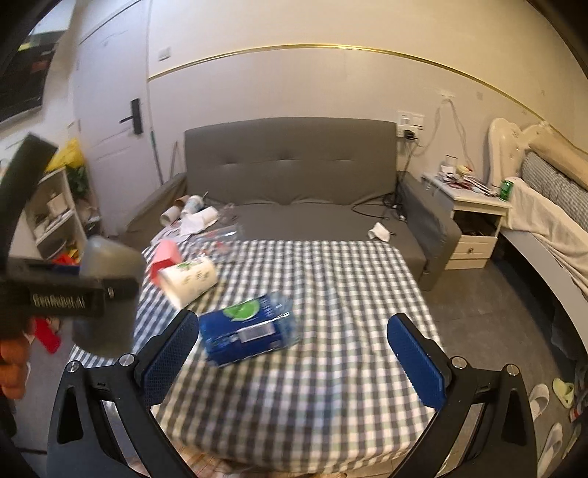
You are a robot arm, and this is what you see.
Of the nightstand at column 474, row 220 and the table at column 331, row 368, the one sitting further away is the nightstand.
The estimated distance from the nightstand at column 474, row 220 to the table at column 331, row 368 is 142 centimetres.
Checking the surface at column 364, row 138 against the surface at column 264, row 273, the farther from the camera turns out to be the surface at column 364, row 138.
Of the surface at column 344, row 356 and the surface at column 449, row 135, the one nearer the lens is the surface at column 344, row 356.
